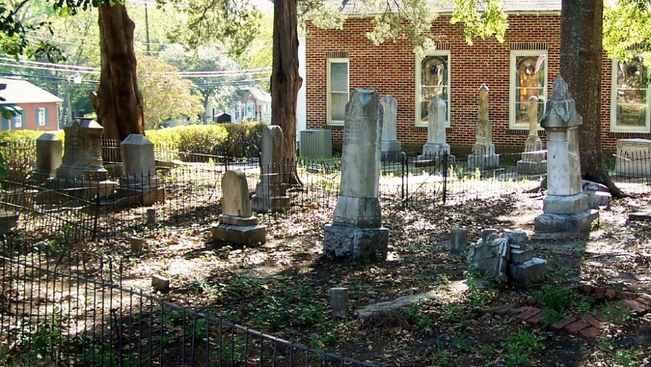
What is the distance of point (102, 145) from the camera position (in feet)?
63.7

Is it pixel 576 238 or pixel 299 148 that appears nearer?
pixel 576 238

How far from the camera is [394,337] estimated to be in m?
6.81

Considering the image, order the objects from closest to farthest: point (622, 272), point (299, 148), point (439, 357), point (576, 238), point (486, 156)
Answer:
point (439, 357) < point (622, 272) < point (576, 238) < point (486, 156) < point (299, 148)

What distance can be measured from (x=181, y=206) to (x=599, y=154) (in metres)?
8.22

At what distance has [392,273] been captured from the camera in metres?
9.51

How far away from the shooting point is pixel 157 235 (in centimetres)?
1217

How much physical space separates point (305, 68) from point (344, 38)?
5.78 feet

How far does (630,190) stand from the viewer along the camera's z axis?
54.8ft

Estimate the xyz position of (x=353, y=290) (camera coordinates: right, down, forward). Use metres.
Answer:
(0.31, 1.19, 8.66)

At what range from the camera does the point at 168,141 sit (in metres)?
26.2

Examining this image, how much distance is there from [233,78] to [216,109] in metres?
3.66

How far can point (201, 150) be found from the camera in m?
27.3

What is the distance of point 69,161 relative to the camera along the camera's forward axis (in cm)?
1664

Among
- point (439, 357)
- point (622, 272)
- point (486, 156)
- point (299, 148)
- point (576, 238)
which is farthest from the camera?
point (299, 148)

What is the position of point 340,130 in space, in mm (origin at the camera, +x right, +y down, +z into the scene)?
(537, -1851, 27375)

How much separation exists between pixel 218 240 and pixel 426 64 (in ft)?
52.8

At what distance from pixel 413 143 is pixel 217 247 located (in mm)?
15762

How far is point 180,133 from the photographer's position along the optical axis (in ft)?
88.8

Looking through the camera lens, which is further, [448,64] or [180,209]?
[448,64]

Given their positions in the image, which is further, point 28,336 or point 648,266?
point 648,266

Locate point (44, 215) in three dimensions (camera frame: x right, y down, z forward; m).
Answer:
(-4.74, 0.54, 13.16)

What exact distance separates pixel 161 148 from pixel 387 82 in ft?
26.4
